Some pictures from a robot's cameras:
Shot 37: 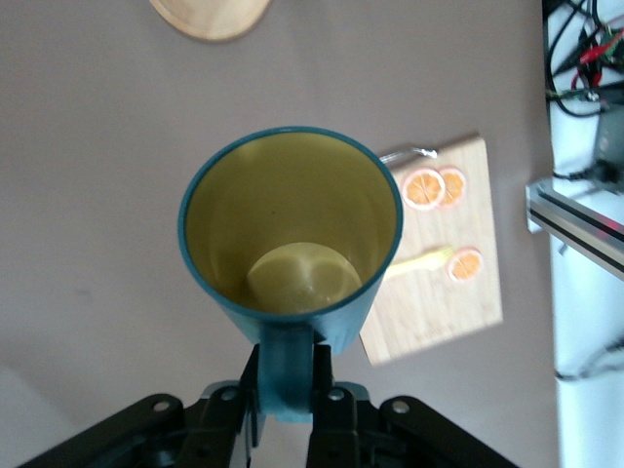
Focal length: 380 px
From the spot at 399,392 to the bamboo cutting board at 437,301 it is 0.225 meters.
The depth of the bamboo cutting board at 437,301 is 0.609 meters.
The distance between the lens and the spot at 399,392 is 0.718 meters.
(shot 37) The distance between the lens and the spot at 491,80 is 0.473 meters.
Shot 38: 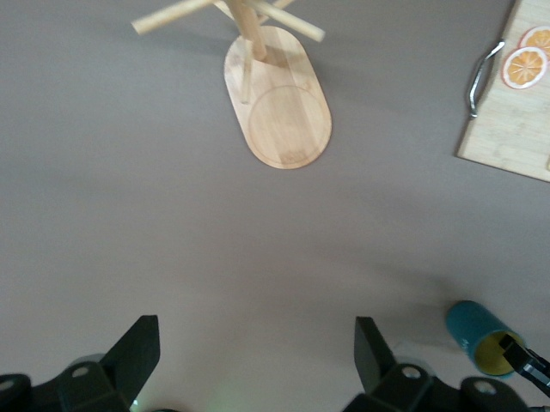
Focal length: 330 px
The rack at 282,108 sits 0.518 meters from the camera.
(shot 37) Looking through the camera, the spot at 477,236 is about 0.563 meters away.
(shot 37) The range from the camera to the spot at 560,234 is 0.506 meters.
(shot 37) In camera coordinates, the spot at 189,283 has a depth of 0.547 meters.
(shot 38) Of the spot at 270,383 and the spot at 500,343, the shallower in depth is the spot at 500,343.
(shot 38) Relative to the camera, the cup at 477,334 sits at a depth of 0.510 meters.
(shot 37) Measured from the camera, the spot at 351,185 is 0.156 meters away.
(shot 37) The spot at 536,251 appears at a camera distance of 0.610 meters.
